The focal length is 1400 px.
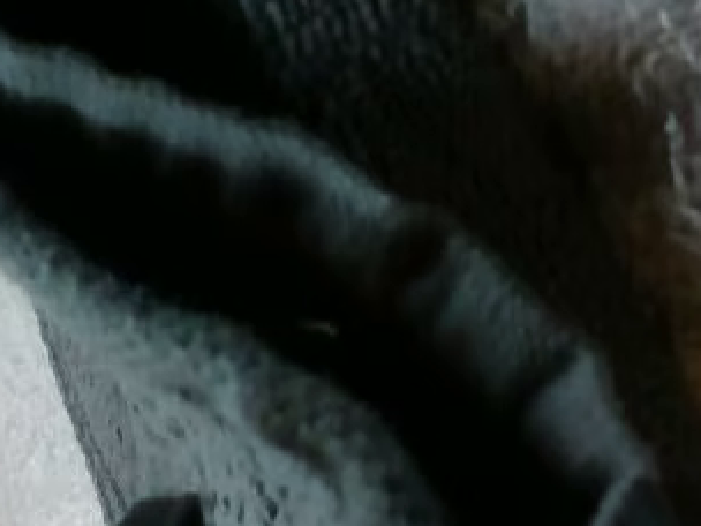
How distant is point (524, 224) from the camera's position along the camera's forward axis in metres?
0.126

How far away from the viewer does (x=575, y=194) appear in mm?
138

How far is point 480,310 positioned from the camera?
121 mm

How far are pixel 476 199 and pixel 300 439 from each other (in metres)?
0.026

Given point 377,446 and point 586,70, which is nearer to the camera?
point 377,446

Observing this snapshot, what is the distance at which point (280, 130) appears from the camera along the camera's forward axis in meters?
0.124

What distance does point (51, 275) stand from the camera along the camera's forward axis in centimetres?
13.2

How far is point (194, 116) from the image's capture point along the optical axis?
5.02 inches

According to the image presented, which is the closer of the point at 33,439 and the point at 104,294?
the point at 104,294

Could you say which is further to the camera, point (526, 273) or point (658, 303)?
point (658, 303)

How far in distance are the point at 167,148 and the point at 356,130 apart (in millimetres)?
19

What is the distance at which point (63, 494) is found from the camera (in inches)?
12.34

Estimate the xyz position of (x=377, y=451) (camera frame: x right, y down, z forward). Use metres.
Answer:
(0.002, 0.016, 0.117)

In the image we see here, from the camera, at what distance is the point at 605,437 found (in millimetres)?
118

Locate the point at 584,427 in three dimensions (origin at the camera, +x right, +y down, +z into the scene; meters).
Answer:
(0.020, 0.014, 0.118)

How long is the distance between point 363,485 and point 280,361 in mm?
14

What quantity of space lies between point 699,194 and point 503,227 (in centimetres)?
2.6

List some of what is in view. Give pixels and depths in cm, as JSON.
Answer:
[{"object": "towel", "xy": [284, 194], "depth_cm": 12.5}]
